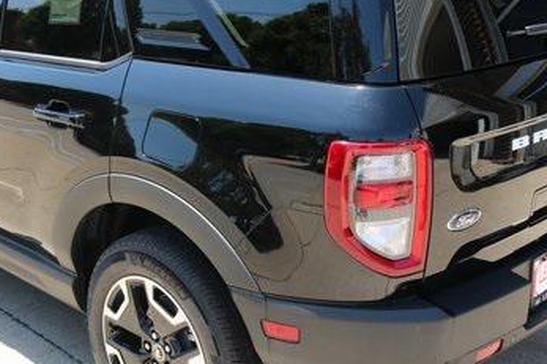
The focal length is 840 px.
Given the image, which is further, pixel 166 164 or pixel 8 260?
pixel 8 260

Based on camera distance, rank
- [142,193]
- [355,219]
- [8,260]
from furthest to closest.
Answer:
[8,260] → [142,193] → [355,219]

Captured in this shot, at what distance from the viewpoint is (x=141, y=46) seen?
2702mm

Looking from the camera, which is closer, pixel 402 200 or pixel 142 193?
pixel 402 200

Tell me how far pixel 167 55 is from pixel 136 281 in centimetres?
75

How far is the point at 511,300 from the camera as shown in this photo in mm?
2498

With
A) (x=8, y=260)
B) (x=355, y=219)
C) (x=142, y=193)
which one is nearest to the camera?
(x=355, y=219)

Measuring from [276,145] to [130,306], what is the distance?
90 cm

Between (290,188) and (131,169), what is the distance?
616mm

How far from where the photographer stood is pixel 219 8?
2.49 meters

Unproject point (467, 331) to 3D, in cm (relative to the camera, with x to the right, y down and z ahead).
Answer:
(52, 41, 236)

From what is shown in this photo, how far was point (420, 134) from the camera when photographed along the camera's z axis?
2.18 meters

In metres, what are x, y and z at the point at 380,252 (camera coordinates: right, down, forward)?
(0.28, 0.18, 2.24)

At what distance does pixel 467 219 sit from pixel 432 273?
18 centimetres

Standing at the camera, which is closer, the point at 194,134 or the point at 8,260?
the point at 194,134

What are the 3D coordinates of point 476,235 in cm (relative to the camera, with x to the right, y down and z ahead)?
(56, 15, 242)

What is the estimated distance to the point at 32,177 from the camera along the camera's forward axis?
3.05m

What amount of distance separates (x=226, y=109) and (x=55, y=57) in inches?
35.9

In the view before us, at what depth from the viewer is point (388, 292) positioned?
2.28 meters

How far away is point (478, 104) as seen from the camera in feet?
7.64

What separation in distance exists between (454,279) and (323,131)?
0.60m

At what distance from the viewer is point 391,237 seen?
2.24 metres

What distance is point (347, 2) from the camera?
2.22 meters
